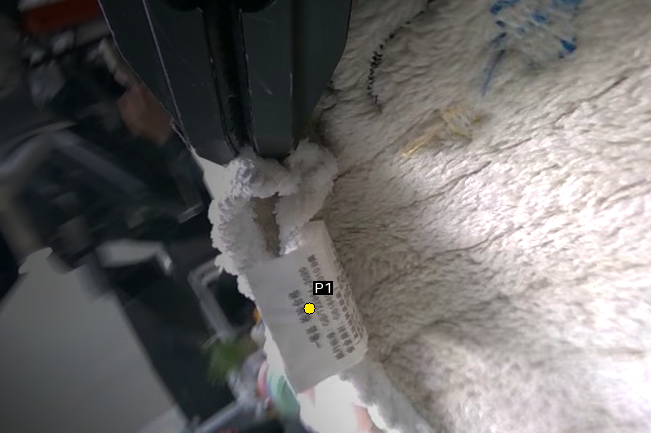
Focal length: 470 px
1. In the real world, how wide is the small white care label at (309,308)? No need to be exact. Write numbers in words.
Two centimetres
